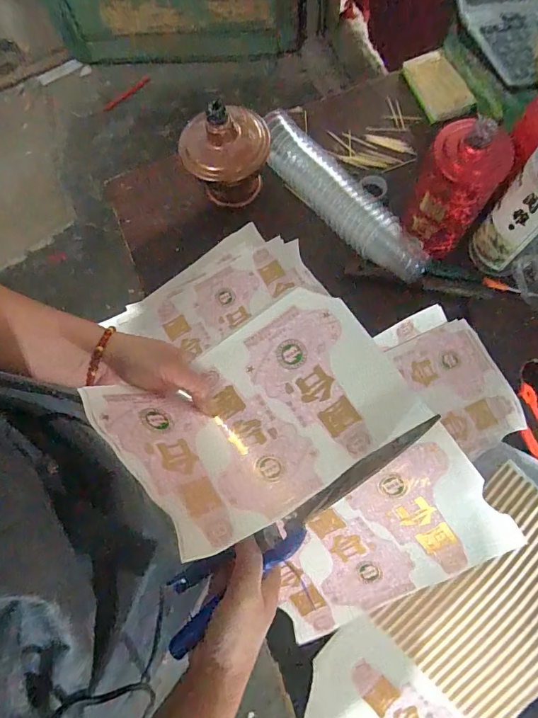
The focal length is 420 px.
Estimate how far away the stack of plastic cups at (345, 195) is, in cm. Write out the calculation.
Opposite edges: (264, 118), (424, 269)
True span ≈ 30.7 cm
Span in pixels = √((424 − 264)² + (269 − 118)²) = 220 px
Distance from the camera = focal length × true span / span in pixels = 420 × 30.7 / 220 = 58.6 cm
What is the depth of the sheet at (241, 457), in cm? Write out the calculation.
Opposite edges: (140, 484), (369, 334)
True span ≈ 23.0 cm
Span in pixels = √((369 − 140)² + (484 − 334)²) = 274 px
Distance from the camera = focal length × true span / span in pixels = 420 × 23.0 / 274 = 35.3 cm
